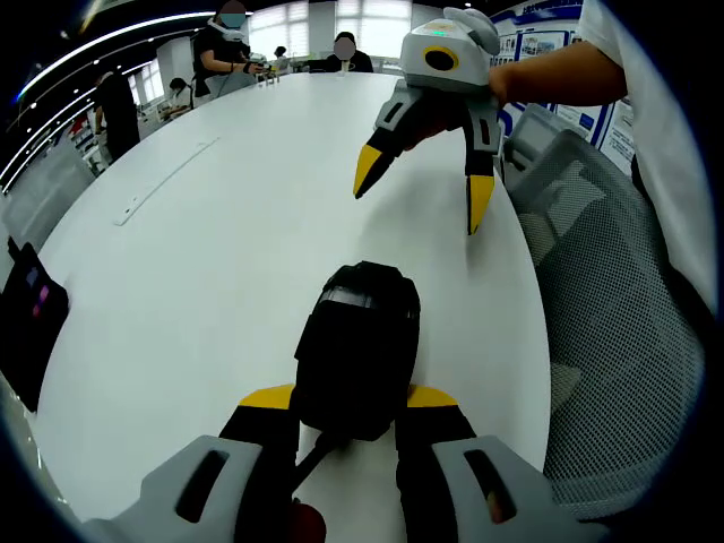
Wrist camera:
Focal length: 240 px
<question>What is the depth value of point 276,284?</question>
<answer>19.8 centimeters</answer>
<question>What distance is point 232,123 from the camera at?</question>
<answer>49.0 centimeters</answer>
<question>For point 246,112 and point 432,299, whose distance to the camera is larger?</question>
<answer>Point 246,112</answer>
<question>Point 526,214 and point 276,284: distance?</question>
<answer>35.4 centimeters</answer>
